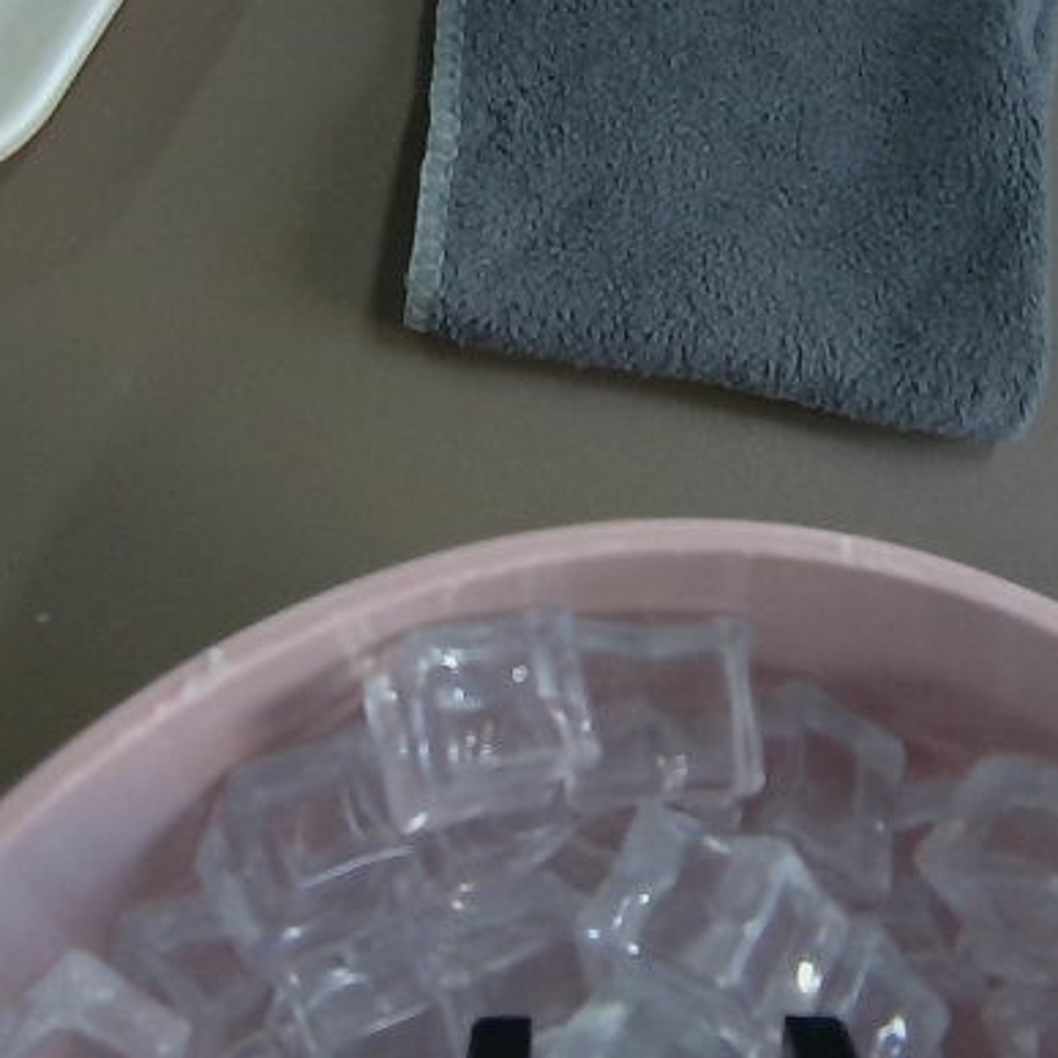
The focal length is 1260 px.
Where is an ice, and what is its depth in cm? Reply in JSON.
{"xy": [475, 704], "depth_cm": 15.2}
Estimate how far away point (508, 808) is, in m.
0.155
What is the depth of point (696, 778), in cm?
15.9
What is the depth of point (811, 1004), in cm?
15.5
